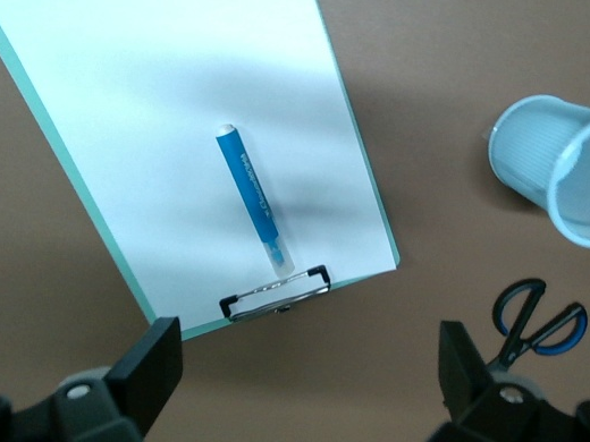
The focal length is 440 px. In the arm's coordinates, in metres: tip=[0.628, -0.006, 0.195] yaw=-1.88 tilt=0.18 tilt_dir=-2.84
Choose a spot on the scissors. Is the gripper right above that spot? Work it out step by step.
Scissors: pixel (516, 331)
Spot straight below the gripper: (301, 183)
Error right in the image ≈ 0.197 m
Error up in the image ≈ -0.156 m
Image right, in the arm's axes = (cos(yaw), sin(yaw)) = (cos(-1.88), sin(-1.88)) = (-0.304, -0.953)
Image up, in the arm's axes = (-sin(yaw), cos(yaw)) = (0.953, -0.304)
Move = error right × image right + error up × image up = 0.197 × (-0.304, -0.953) + (-0.156) × (0.953, -0.304) = (-0.209, -0.140) m
New position = tip + move = (0.628, -0.006) + (-0.209, -0.140) = (0.419, -0.146) m
Distance to move = √((-0.209)² + (-0.140)²) = 0.252 m
Lined up (within 0.02 m)? 0.252 ≥ 0.02, so no
